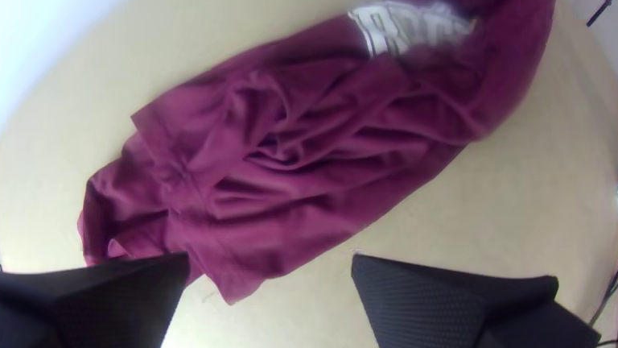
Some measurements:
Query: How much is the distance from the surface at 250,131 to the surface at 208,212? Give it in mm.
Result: My estimate is 71mm.
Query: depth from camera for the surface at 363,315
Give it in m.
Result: Roughly 0.208m.
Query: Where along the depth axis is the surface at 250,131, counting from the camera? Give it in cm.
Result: Around 19.6cm.
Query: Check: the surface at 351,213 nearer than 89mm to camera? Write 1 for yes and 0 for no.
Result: 0
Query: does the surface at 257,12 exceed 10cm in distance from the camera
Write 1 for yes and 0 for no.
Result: 1
